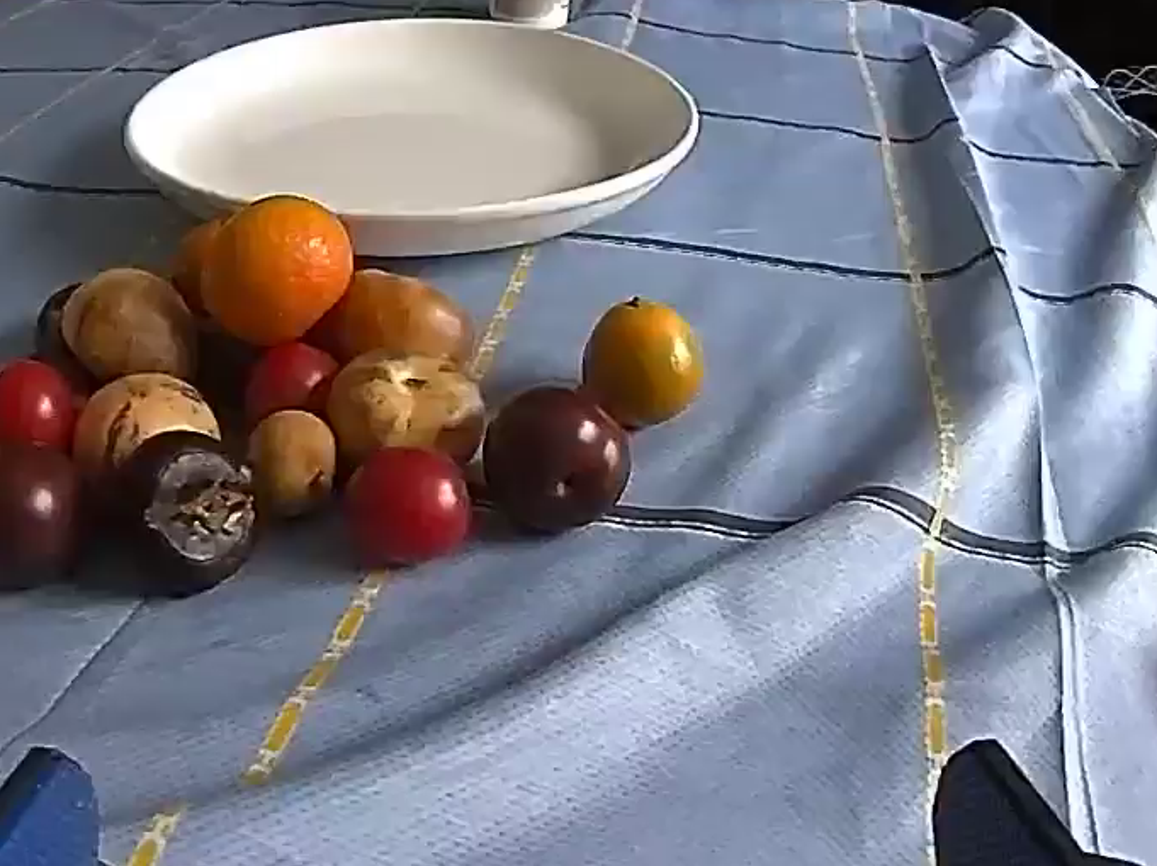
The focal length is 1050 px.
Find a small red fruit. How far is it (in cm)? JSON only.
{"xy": [405, 503], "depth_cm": 27.0}
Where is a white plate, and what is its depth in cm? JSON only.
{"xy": [451, 134], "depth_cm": 49.7}
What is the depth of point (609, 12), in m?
0.692
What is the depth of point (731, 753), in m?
0.231
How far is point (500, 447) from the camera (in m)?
0.285
